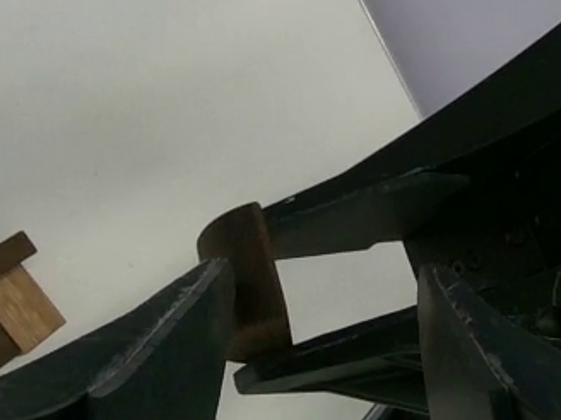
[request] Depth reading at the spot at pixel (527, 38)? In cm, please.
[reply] 69.1 cm
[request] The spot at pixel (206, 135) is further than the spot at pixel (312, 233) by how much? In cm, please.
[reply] 36.4 cm
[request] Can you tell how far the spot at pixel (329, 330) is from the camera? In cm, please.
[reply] 57.9 cm
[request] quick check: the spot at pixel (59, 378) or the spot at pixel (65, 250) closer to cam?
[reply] The spot at pixel (59, 378)
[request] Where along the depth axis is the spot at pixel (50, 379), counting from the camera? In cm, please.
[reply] 8.4 cm
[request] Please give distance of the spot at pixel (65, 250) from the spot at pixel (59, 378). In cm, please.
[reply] 38.4 cm
